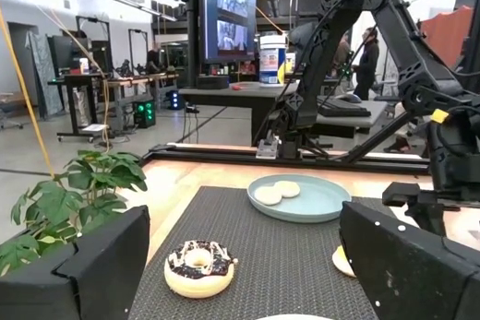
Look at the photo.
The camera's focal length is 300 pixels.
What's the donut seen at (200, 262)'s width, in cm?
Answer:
8.1
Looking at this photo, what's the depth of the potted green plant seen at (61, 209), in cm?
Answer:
34.7
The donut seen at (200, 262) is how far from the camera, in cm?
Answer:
35.3
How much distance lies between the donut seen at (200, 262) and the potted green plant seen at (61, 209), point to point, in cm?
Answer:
17.4
